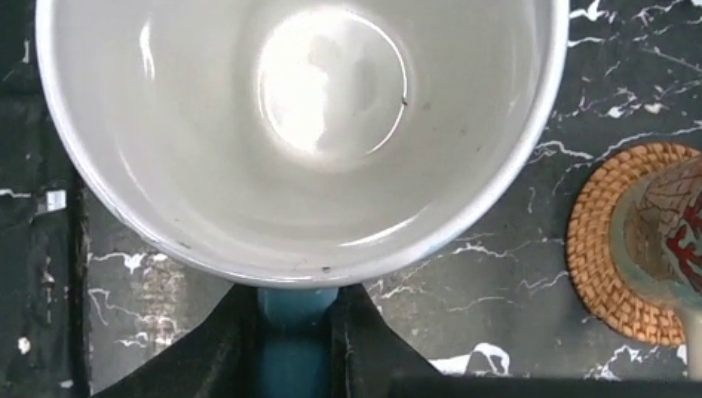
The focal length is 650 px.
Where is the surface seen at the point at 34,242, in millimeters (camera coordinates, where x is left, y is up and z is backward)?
(162, -22, -323)

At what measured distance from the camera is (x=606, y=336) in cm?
34.3

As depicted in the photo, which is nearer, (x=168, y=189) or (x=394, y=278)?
(x=168, y=189)

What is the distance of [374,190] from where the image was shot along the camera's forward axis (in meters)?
0.133

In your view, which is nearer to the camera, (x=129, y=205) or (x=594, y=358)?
(x=129, y=205)

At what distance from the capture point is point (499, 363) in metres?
0.337

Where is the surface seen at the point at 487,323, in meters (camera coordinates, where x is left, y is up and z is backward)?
(-0.071, -0.065, -0.338)

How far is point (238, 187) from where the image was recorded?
0.129 m

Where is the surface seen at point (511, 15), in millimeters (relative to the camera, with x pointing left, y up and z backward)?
(-27, 31, -110)

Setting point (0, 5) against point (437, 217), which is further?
point (0, 5)

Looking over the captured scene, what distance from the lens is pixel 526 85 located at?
0.347 feet

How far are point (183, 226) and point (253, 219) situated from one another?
0.055ft

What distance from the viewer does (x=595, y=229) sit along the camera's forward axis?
0.341m

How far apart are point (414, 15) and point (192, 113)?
4.9cm

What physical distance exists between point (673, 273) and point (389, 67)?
0.201m

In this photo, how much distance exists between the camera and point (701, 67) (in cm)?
35.9

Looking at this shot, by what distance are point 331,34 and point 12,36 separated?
26.0cm

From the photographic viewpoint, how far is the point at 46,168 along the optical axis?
1.070 ft

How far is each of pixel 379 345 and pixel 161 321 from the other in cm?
25.0

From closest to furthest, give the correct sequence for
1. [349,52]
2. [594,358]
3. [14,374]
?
1. [349,52]
2. [14,374]
3. [594,358]

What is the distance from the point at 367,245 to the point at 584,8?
29.9 centimetres

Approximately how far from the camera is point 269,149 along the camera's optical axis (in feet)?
0.462

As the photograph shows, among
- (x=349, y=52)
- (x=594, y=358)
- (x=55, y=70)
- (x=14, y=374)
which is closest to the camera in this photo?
(x=55, y=70)
